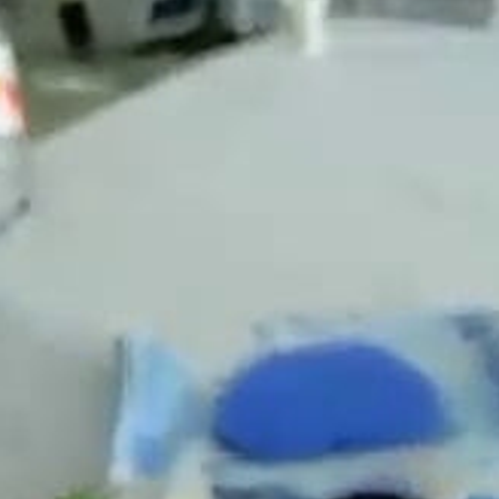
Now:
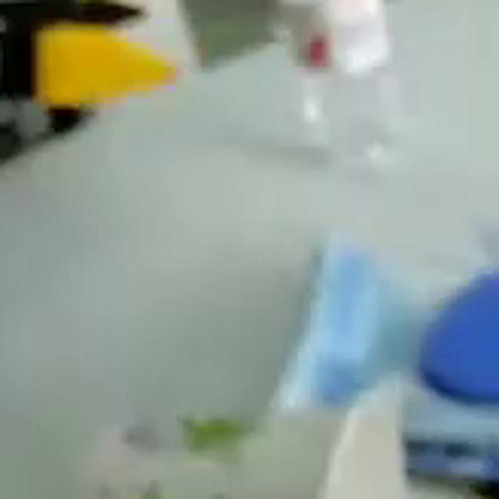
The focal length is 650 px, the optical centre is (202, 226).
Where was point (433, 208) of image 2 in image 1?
[212, 296]
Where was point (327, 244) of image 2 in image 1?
[130, 337]
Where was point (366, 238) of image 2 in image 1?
[158, 326]
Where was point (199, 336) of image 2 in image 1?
[30, 419]
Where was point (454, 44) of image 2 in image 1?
[226, 131]
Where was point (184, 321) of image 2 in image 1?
[15, 406]
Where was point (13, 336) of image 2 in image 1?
out of view
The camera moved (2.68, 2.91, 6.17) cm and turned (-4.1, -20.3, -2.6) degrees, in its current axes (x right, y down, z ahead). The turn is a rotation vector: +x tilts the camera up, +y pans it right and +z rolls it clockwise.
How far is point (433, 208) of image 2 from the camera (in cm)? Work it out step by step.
Match in image 1: (212, 296)
Lens distortion: too large to triangulate
Depth by eye: about 33.2 cm
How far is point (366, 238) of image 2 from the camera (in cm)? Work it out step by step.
Match in image 1: (158, 326)
Lens distortion: small
Without the rotation = (158, 326) rotated by (4.1, 20.3, 2.6) degrees = (389, 285)
Disparity in y = 285 - 238 = 47 px
Pixels from centre = 285 - 226 = 59 px
Depth = (focal length * move down - pixels from centre * move ahead) / disparity = (650 * 2.91 - 59 * 6.17) / 47 = (1891.5 - 364.03) / 47 = 1527.47 / 47 = 32.5 cm
